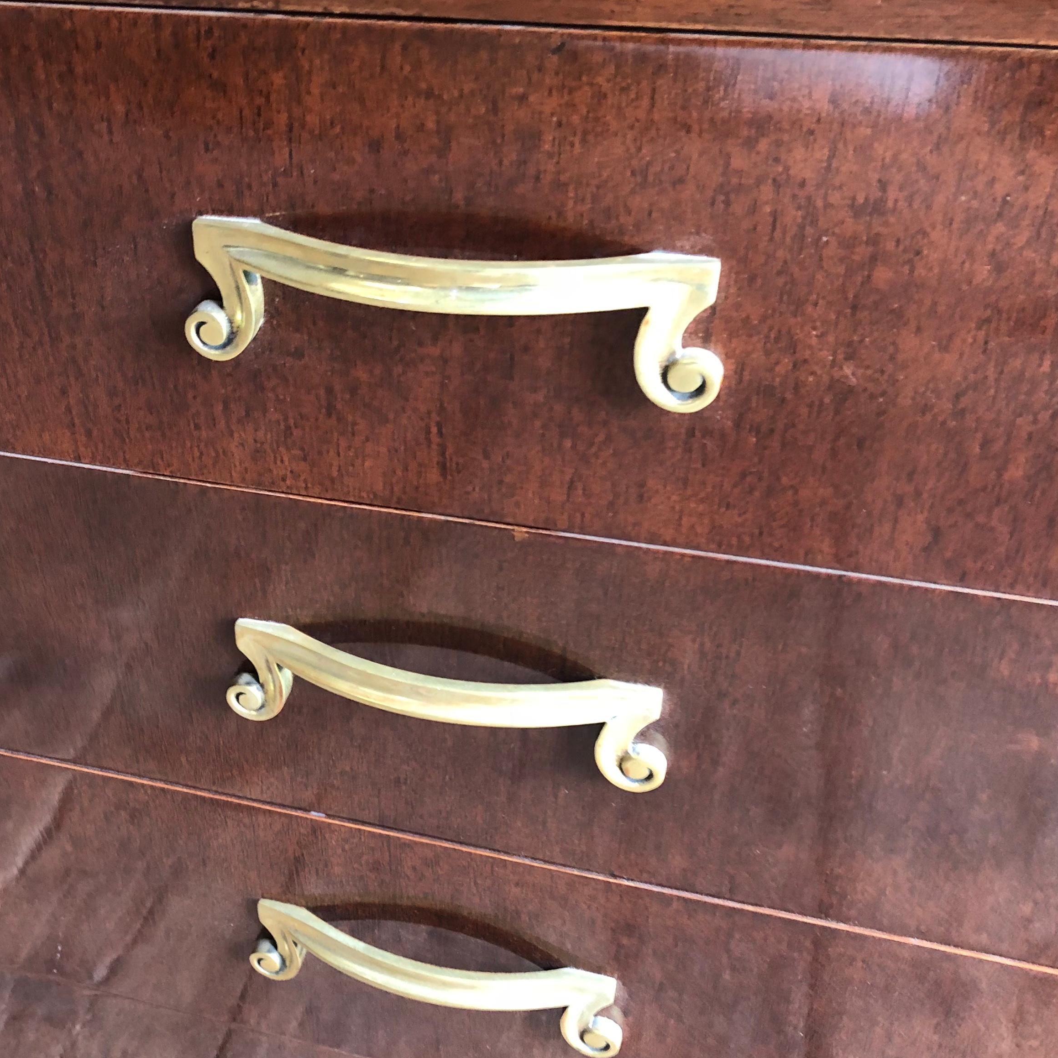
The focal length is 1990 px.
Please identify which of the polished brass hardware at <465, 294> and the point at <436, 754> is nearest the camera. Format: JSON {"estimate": "polished brass hardware at <465, 294>"}
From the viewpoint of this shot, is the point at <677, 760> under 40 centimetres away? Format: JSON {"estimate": false}
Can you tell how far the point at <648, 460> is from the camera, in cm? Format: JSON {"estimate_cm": 65.8}
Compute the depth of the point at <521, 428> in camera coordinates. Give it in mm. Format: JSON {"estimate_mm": 664}
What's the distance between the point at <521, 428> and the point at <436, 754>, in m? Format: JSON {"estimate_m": 0.165}
